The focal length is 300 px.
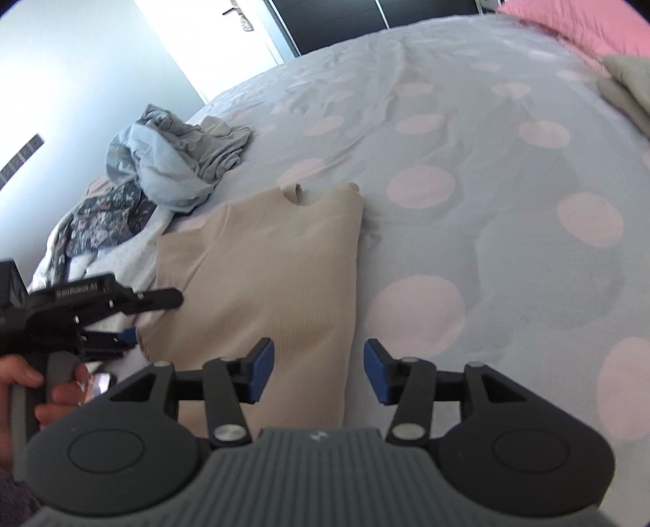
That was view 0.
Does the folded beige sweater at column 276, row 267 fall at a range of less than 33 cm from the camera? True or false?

True

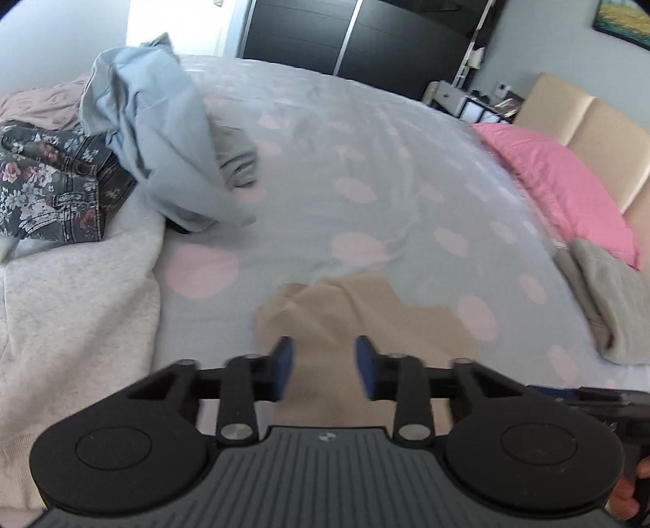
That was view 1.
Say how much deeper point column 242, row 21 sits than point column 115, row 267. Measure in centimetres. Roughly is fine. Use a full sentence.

The additional distance from the camera to point column 242, row 21, beyond point column 115, row 267, is 136 cm.

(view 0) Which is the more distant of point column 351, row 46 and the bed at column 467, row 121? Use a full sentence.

Of the two, point column 351, row 46 and the bed at column 467, row 121, the farther is point column 351, row 46.

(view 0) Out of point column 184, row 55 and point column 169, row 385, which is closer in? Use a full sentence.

Of point column 184, row 55 and point column 169, row 385, the lower depth value goes to point column 169, row 385.

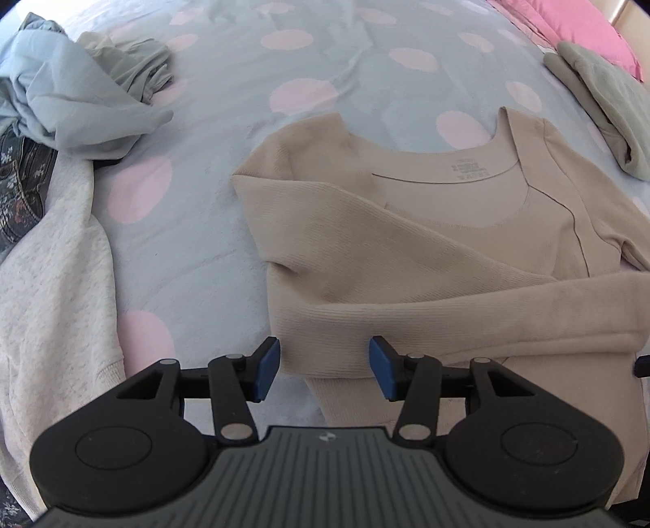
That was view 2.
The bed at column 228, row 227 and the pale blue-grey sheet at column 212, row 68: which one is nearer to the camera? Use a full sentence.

Between the bed at column 228, row 227 and the pale blue-grey sheet at column 212, row 68, the one closer to the camera is the bed.

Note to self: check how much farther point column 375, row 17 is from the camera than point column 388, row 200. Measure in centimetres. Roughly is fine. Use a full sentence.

Measured from the camera, point column 375, row 17 sits behind point column 388, row 200 by 13 cm.

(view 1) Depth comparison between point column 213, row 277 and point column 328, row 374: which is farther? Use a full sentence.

Depth comparison of point column 213, row 277 and point column 328, row 374: the farther is point column 213, row 277.

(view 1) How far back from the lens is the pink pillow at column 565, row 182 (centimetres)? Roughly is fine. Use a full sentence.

The camera is separated from the pink pillow at column 565, row 182 by 70 cm.

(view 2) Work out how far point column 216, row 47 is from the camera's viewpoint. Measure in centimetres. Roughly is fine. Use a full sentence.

In camera coordinates, point column 216, row 47 has a depth of 32 cm.

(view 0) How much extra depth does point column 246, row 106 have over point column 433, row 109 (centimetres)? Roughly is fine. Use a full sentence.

The additional distance from the camera to point column 246, row 106, beyond point column 433, row 109, is 44 cm.

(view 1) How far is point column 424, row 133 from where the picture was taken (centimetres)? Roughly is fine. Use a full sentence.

The camera is separated from point column 424, row 133 by 86 cm.

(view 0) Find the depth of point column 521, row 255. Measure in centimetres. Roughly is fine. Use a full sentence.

The camera is separated from point column 521, row 255 by 20 cm.

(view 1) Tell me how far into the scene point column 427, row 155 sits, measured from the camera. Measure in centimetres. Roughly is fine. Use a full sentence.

In camera coordinates, point column 427, row 155 has a depth of 72 cm.

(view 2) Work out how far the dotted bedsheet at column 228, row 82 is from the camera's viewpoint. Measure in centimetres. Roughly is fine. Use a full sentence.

The distance from the camera to the dotted bedsheet at column 228, row 82 comes out to 29 cm.

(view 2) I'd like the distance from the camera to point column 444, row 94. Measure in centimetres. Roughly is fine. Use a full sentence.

Looking through the camera, point column 444, row 94 is about 30 cm away.

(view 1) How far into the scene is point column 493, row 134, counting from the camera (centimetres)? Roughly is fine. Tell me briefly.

The depth at point column 493, row 134 is 97 cm.

